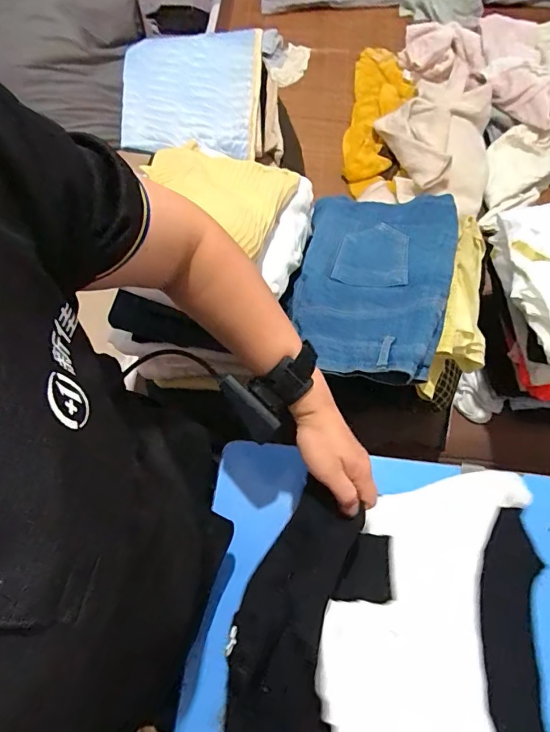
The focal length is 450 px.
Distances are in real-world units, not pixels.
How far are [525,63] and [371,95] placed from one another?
0.372 m

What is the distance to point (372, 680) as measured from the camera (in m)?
0.409

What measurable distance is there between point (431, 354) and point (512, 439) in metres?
0.531

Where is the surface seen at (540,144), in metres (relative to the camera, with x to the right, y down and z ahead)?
(0.651, -0.544, 1.130)

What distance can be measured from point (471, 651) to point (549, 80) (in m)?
1.243

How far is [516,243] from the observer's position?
27.27 inches

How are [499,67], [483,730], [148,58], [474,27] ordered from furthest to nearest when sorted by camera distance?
[474,27]
[499,67]
[148,58]
[483,730]

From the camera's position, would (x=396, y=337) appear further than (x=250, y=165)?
No

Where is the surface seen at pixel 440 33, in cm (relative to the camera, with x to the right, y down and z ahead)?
(44.4, -89.1, 123.6)

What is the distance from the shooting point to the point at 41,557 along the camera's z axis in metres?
0.171

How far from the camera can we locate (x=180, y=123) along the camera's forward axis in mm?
783

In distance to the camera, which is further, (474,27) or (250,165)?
(474,27)

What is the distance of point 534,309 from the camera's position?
0.629 meters

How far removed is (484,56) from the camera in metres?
1.226

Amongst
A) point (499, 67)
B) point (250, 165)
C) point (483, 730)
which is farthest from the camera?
point (499, 67)

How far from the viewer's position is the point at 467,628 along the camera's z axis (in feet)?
1.396

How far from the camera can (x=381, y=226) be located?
25.29 inches

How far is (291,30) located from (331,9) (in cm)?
13.7

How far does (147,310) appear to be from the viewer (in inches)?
24.30

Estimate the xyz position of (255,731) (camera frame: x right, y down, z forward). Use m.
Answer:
(-0.016, 0.298, 0.365)

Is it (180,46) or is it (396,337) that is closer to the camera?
(396,337)

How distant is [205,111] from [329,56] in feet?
2.742

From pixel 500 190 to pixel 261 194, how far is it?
81.0 centimetres
